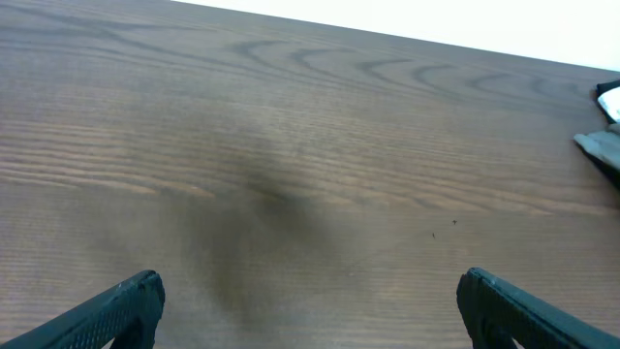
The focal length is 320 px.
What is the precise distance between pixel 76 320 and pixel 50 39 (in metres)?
0.511

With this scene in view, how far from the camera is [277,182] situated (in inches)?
14.56

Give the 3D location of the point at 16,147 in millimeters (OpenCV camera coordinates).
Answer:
(-314, -29, 330)

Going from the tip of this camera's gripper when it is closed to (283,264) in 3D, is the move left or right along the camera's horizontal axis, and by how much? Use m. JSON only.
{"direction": "left", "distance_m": 0.029}

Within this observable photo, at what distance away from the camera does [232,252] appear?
12.53 inches

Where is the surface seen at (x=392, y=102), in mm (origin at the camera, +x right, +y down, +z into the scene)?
(122, -111, 479)

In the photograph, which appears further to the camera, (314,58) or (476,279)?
(314,58)

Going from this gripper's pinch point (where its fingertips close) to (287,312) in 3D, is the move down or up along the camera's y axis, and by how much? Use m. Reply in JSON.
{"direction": "down", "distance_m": 0.097}

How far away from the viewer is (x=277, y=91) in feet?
1.461

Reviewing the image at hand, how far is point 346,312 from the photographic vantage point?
30.9 cm

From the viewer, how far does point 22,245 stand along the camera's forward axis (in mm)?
284

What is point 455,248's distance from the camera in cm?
37.0

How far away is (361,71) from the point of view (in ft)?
1.651

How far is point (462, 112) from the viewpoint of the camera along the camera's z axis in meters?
0.498

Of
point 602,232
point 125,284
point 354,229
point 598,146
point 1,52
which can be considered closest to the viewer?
point 125,284

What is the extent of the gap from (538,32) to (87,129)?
0.747m

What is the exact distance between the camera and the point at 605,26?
57.7 cm

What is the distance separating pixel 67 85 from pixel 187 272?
285mm

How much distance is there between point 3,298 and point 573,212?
65.0 centimetres

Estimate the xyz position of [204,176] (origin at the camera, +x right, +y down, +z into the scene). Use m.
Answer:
(-0.122, 0.002, 0.355)

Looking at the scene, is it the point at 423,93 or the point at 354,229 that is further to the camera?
the point at 423,93

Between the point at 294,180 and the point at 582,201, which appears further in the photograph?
the point at 582,201

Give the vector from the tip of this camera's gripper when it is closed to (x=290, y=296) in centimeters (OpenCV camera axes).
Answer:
(-2.1, 8.5, 21.2)

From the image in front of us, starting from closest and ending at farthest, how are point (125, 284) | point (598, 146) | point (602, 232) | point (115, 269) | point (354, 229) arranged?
point (125, 284), point (115, 269), point (354, 229), point (602, 232), point (598, 146)

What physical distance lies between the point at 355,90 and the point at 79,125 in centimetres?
36.0

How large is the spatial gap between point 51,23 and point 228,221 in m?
0.387

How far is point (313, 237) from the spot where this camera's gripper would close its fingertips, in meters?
0.250
